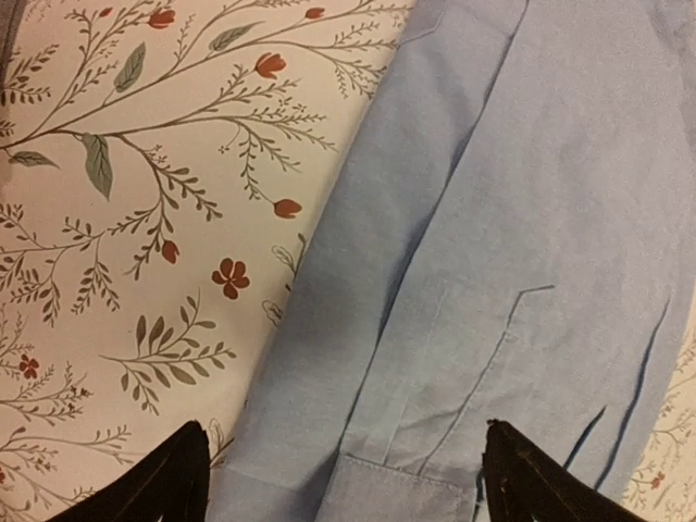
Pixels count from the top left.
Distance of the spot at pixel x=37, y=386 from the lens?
I'd say 14.1 centimetres.

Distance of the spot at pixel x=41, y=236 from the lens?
I'd say 14.6 centimetres.

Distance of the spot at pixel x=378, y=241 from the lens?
I'd say 16.7 centimetres.

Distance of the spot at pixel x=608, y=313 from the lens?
I'd say 18.1 centimetres.

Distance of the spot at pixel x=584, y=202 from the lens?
I'd say 18.3 centimetres.

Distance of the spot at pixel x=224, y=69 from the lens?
I'd say 16.2 centimetres.

